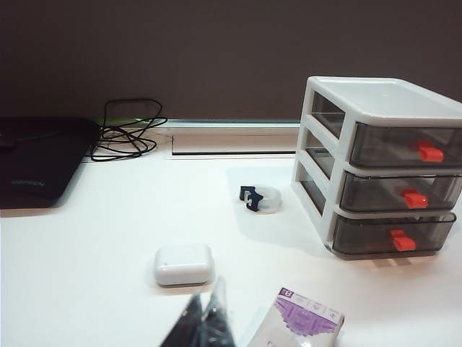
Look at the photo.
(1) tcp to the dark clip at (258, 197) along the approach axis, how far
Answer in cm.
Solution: 29.1 cm.
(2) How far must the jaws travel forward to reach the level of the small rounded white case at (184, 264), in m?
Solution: 0.159 m.
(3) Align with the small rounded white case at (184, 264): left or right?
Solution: Left.
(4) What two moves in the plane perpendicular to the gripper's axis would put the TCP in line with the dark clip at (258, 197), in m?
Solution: 0.034 m right and 0.152 m down.
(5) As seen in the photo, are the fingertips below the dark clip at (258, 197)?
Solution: Yes.
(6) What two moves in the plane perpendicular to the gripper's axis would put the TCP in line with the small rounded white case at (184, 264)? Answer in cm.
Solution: 4.1 cm left and 13.9 cm down.
